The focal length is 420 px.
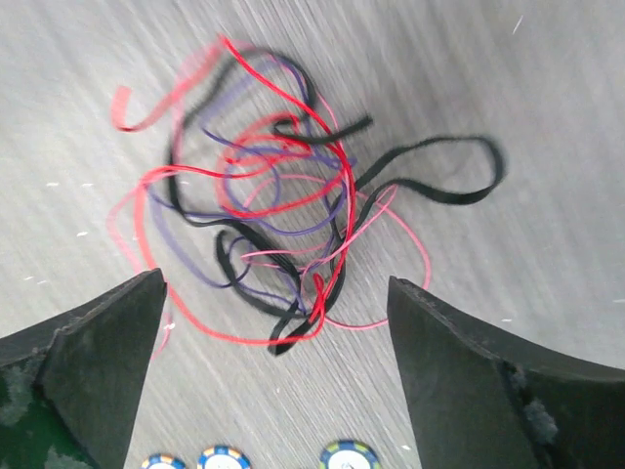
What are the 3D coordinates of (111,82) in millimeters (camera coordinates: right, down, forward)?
(-112, -85, 227)

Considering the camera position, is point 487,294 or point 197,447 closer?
point 487,294

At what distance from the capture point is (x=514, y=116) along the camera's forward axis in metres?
0.217

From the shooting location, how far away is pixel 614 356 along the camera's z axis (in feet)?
0.820

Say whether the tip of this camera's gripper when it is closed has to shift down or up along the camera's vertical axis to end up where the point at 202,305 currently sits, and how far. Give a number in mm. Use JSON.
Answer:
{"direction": "down", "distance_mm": 28}

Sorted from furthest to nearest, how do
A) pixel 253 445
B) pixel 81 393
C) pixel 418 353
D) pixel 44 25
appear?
pixel 253 445, pixel 44 25, pixel 418 353, pixel 81 393

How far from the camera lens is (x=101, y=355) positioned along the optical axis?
0.097m

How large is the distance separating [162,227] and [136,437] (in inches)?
6.59

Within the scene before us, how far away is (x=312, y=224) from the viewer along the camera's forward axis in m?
0.241

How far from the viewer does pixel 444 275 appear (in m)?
0.244

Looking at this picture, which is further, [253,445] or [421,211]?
[253,445]

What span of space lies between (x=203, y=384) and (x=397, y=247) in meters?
0.159

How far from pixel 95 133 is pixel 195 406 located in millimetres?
191

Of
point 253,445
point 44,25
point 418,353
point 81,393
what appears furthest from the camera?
point 253,445

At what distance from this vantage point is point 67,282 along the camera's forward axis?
0.877ft

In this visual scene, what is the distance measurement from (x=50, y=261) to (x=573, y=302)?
31.7 centimetres

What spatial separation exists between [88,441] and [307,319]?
17.4 centimetres

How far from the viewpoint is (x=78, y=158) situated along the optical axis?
0.241 metres

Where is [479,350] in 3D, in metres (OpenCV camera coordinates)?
(0.033, 0.023, 0.086)

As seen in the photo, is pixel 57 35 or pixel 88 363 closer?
pixel 88 363

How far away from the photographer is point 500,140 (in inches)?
8.68

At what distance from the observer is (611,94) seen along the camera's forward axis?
0.211 m

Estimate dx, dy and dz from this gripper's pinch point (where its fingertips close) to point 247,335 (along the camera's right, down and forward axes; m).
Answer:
(-0.028, 0.047, 0.118)

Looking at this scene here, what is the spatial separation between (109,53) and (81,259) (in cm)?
12.8

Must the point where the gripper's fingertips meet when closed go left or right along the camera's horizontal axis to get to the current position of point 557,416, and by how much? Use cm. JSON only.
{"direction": "right", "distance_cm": 4.9}

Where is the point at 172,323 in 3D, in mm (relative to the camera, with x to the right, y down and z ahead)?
(-92, 58, 269)

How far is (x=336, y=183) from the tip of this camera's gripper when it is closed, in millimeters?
99
